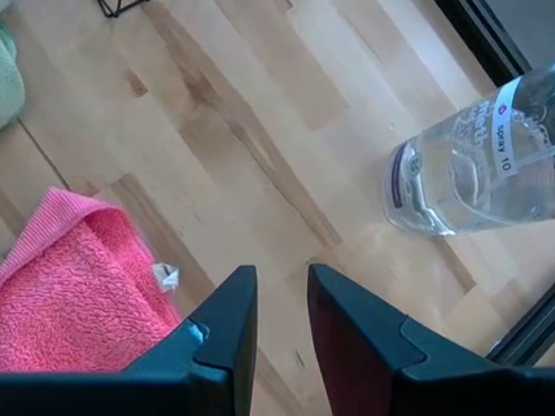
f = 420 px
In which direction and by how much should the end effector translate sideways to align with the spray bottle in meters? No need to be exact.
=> 0.13 metres to the right.
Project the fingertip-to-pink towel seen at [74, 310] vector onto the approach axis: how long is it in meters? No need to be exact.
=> 0.12 metres.
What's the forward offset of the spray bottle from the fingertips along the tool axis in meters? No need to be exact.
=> 0.12 metres.
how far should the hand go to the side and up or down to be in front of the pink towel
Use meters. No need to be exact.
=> 0.12 metres to the left, 0.09 metres down.
